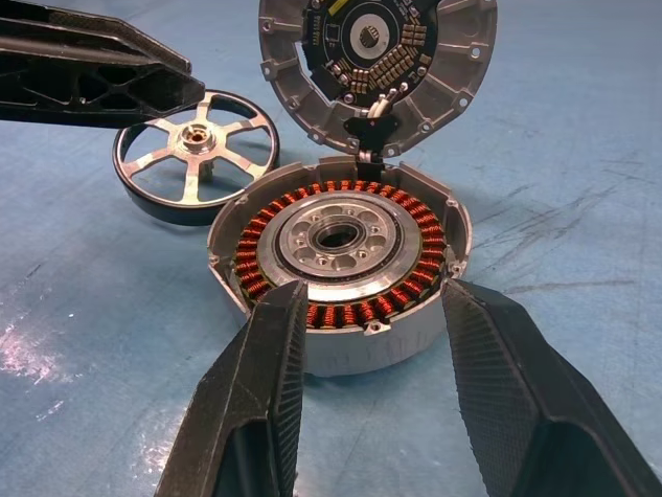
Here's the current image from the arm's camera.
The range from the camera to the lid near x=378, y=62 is 16.3 centimetres.
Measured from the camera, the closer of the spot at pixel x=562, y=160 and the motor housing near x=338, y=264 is the motor housing near x=338, y=264.
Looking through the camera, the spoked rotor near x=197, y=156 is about 22.0 centimetres away.
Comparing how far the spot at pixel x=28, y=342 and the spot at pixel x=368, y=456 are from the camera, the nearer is the spot at pixel x=368, y=456.
